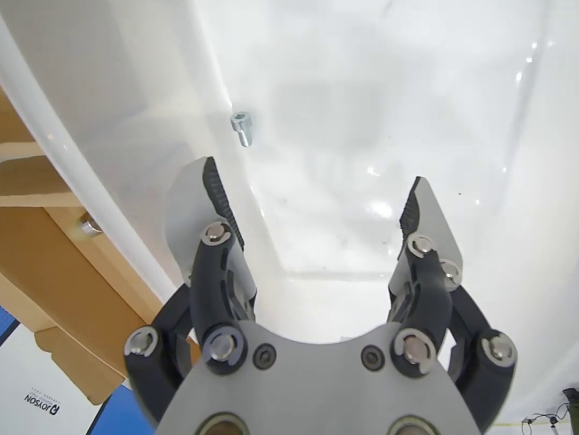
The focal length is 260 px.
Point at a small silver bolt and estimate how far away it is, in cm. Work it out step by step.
Location: (242, 128)
Edges: (239, 112), (246, 147)
Size in pixels = sqrt((246 - 239)**2 + (147 - 112)**2) = 36 px
Real size ~ 2.3 cm
Distance from the camera = focal length * real size / size in pixels = 260 * 2.3 / 36 = 16.6 cm
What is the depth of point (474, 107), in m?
0.14
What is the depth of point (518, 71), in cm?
12.8
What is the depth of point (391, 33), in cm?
12.9
